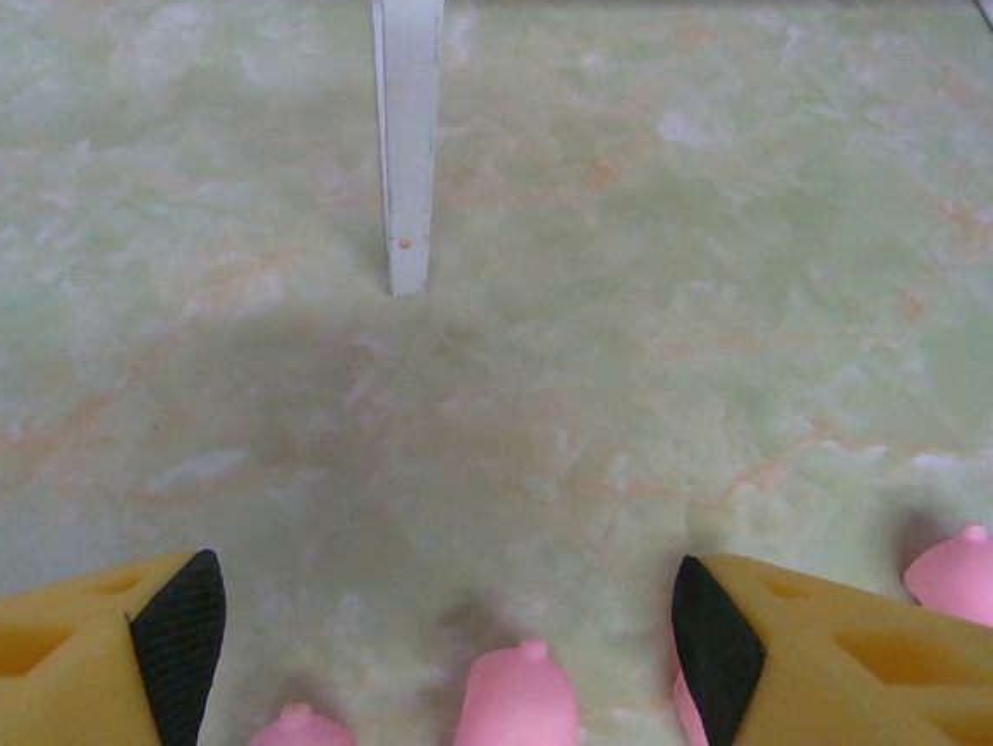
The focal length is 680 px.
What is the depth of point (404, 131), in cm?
15.6
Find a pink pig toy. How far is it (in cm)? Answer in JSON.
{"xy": [521, 702], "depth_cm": 15.9}
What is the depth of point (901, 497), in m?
0.213
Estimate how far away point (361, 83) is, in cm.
26.7
